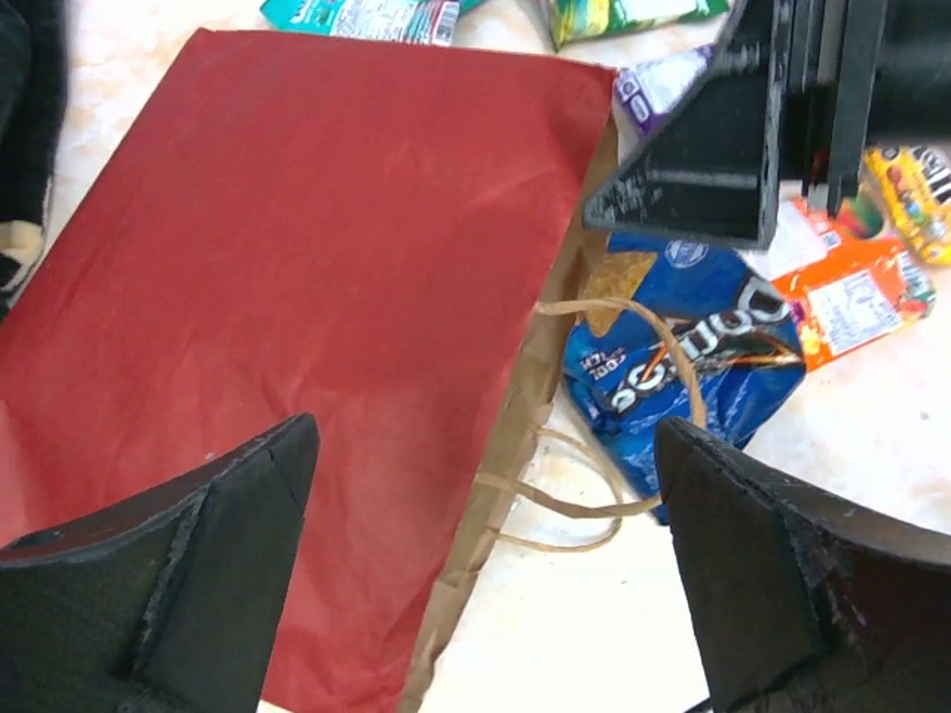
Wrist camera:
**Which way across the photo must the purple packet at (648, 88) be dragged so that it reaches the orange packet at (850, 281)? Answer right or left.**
Right.

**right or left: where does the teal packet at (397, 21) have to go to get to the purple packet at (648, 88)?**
Right.

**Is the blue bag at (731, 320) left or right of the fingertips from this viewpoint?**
Right.

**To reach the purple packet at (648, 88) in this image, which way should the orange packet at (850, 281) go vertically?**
Up.

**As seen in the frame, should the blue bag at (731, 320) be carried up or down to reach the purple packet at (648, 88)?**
Up.

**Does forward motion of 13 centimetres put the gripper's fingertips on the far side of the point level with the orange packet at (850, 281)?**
No.

